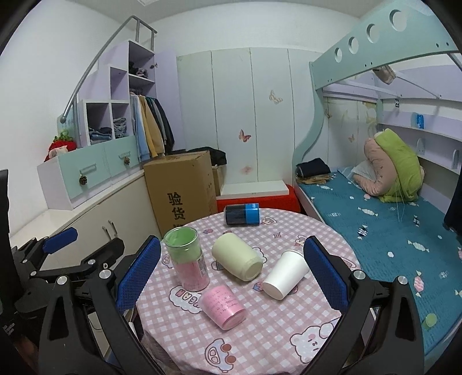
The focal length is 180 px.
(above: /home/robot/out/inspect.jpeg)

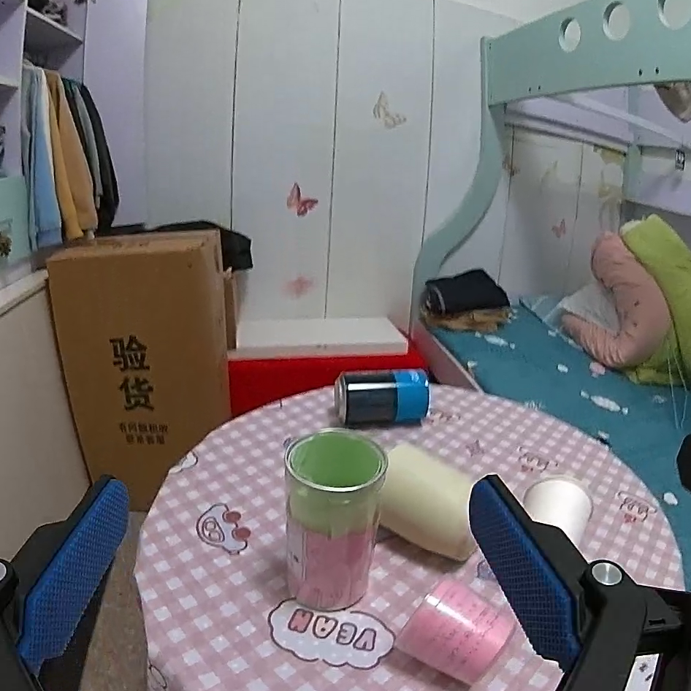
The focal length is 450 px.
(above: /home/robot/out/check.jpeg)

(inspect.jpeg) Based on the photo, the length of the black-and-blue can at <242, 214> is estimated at 111 millimetres.
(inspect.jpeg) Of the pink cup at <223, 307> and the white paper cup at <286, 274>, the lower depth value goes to the pink cup.
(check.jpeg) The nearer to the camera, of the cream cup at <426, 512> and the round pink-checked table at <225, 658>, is the round pink-checked table.
